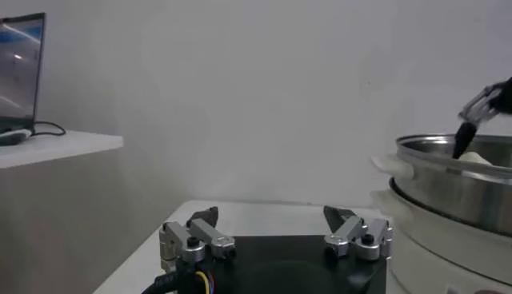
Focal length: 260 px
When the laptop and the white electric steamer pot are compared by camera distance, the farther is the laptop.
